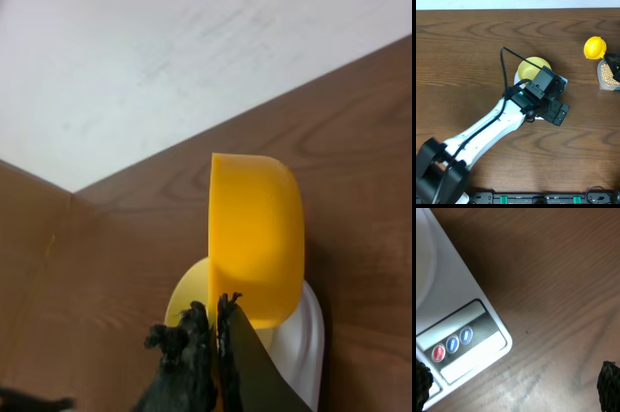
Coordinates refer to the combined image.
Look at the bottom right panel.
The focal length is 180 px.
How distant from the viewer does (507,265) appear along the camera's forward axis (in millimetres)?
195

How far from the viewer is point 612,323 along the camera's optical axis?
0.739ft

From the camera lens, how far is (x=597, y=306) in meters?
0.22

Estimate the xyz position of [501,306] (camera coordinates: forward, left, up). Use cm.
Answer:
(19.4, 1.8, 0.3)

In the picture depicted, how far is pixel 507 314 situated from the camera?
19.5 centimetres

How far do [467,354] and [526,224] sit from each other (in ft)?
0.48

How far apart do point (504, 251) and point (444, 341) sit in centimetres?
10.9

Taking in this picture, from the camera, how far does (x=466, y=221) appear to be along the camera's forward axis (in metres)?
0.18

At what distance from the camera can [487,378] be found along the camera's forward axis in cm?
19.1

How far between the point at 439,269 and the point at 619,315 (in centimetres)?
21.0

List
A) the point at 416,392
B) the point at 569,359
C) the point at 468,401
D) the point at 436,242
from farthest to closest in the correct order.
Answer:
1. the point at 569,359
2. the point at 468,401
3. the point at 436,242
4. the point at 416,392

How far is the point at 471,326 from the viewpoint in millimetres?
168

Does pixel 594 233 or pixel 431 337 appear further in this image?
pixel 594 233

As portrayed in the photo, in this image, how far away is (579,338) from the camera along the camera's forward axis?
215 millimetres

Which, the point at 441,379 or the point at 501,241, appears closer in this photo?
the point at 441,379

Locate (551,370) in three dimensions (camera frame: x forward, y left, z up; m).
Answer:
(0.207, -0.038, -0.069)

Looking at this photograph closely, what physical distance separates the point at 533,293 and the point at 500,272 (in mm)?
42

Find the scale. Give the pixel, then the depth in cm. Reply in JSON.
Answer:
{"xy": [447, 293], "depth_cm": 16.0}
